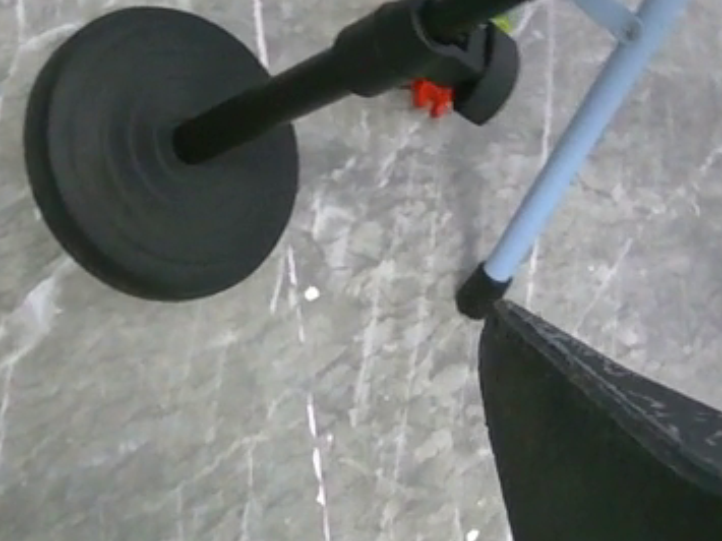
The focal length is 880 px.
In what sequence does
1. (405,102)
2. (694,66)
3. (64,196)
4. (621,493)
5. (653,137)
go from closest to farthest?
(621,493) → (64,196) → (405,102) → (653,137) → (694,66)

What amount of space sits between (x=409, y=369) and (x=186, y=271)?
133mm

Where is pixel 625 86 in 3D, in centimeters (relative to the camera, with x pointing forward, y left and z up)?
(35.5, -10.3, 7.3)

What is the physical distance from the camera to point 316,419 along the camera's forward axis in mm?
374

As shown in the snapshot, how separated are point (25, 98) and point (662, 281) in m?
0.403

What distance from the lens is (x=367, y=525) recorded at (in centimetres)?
38.7

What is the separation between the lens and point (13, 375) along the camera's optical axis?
291 mm

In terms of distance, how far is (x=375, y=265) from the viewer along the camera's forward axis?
0.407 metres

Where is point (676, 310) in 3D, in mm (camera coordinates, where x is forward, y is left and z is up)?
(568, -191, -23)

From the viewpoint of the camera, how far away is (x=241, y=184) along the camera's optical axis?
34.0 cm

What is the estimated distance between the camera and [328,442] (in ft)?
1.238

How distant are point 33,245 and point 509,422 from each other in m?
0.217

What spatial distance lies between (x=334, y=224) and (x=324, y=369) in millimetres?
64

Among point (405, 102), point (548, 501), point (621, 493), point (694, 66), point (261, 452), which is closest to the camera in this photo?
point (621, 493)

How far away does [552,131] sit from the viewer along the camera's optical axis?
0.509m

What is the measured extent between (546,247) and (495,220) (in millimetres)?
42

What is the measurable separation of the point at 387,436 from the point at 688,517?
1.059 ft

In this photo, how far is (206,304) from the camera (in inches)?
13.58

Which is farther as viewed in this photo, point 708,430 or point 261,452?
point 261,452

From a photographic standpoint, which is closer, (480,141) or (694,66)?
(480,141)

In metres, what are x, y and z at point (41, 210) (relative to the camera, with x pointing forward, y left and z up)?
(0.302, 0.114, 0.021)

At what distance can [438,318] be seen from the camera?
0.430 metres
